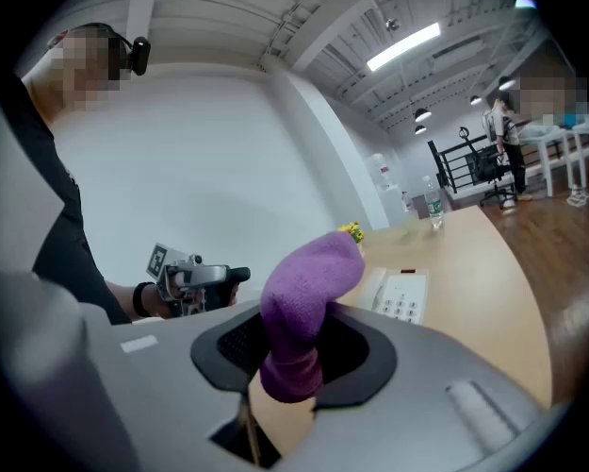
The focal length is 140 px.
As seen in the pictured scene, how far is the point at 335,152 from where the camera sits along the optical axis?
1102 mm

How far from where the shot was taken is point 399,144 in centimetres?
383.6

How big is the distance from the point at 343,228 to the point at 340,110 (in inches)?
129.69

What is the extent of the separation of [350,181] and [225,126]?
1091mm

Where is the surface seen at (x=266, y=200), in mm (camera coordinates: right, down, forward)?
(-190, -237, 928)

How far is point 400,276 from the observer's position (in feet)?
1.03

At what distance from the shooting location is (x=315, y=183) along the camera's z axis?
1.24 meters

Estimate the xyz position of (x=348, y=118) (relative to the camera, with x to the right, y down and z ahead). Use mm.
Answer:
(1186, -2601, 2494)

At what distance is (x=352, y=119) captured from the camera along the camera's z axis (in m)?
2.64

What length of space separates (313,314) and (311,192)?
1.19m

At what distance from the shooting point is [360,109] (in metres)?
2.95

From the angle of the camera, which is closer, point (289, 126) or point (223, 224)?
point (223, 224)

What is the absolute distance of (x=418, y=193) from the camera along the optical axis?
3.86 meters

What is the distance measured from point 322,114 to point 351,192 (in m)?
0.85

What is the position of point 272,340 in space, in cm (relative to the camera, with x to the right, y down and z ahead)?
(-1.5, 7.2, 8.5)

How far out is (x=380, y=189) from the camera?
63.91 inches

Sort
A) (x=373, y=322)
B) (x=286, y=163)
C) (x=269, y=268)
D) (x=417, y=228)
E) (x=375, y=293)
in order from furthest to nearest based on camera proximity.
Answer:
(x=286, y=163), (x=269, y=268), (x=417, y=228), (x=375, y=293), (x=373, y=322)

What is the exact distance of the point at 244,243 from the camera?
0.80 meters

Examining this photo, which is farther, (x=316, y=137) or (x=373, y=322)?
(x=316, y=137)

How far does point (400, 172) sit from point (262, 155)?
480.8 centimetres

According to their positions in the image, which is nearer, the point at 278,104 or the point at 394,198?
the point at 278,104

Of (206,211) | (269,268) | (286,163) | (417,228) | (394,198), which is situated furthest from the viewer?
(394,198)

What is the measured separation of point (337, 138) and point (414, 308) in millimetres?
1462
